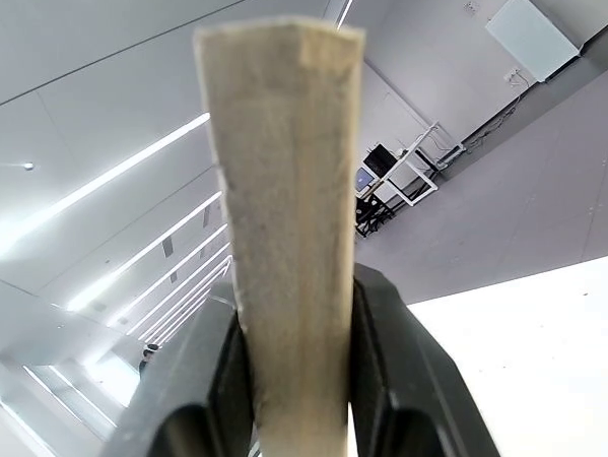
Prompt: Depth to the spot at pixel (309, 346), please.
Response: Approximately 64mm

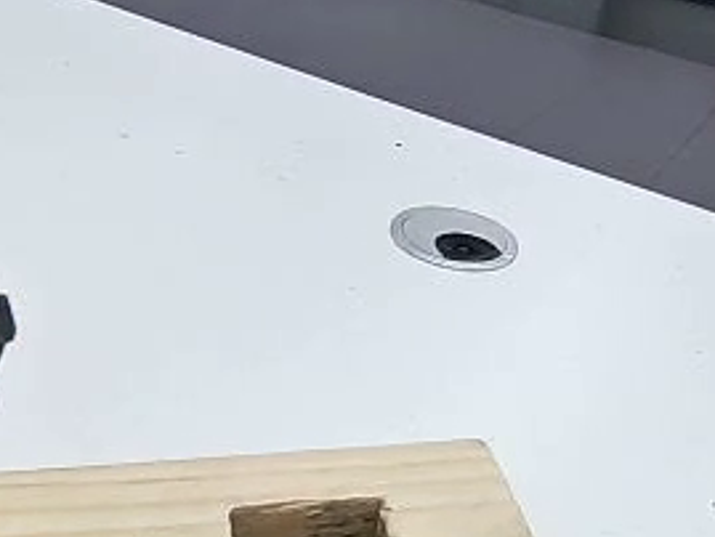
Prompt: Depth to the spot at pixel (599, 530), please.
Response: Approximately 209mm

